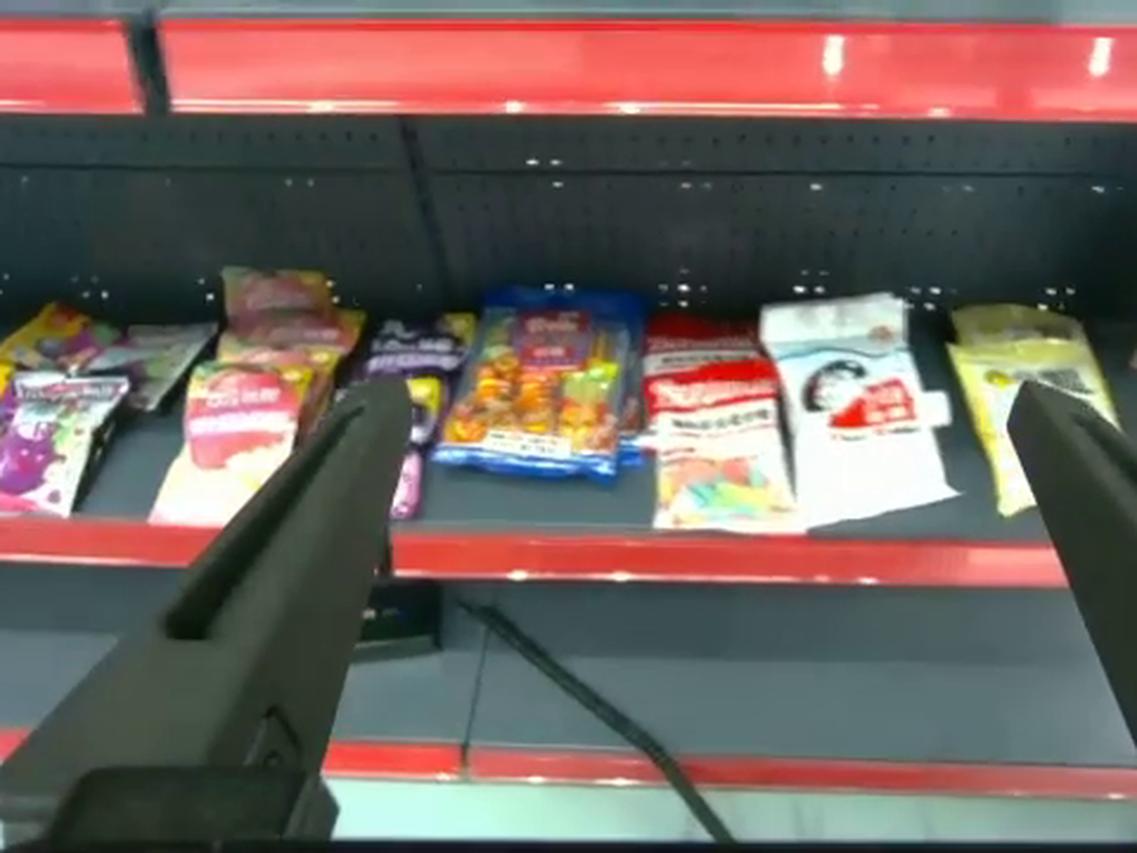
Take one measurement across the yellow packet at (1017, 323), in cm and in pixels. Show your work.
Actual size: about 13.1 cm
Edge pixels: (953, 325), (1079, 322)
Size in pixels = sqrt((1079 - 953)^2 + (325 - 322)^2) = 126 px
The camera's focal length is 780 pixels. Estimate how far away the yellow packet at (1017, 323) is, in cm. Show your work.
Distance from the camera = focal length * actual size / size in pixels = 780 * 13.1 / 126 = 81.1 cm
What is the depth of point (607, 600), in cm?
102.7
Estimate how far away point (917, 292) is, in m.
0.80
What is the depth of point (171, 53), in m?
0.35
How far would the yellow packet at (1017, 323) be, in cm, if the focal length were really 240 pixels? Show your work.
Distance from the camera = focal length * actual size / size in pixels = 240 * 13.1 / 126 = 25.0 cm
